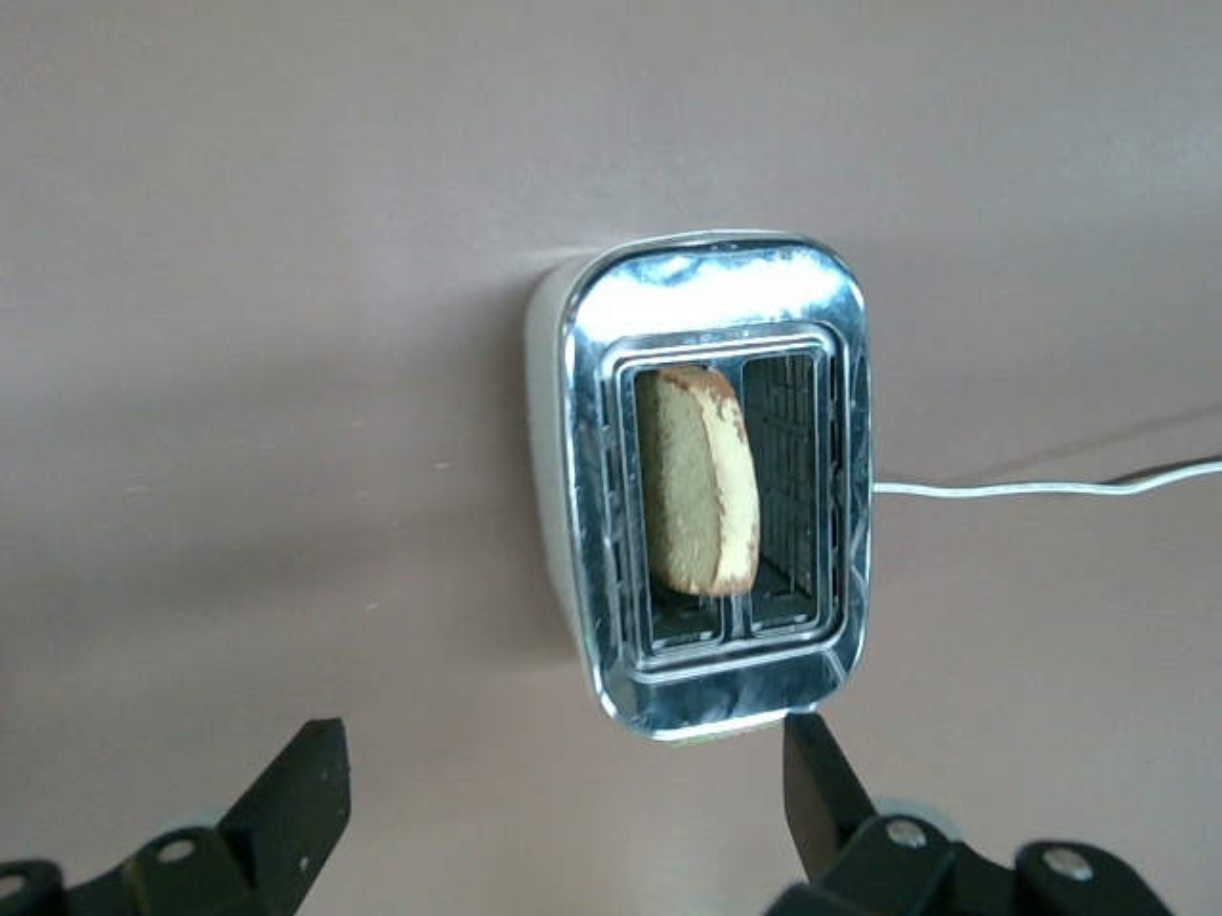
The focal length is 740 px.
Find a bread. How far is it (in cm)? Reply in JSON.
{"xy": [697, 468], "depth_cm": 32.0}
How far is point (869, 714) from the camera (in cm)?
62.1
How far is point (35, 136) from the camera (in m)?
0.41
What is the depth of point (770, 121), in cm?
49.7
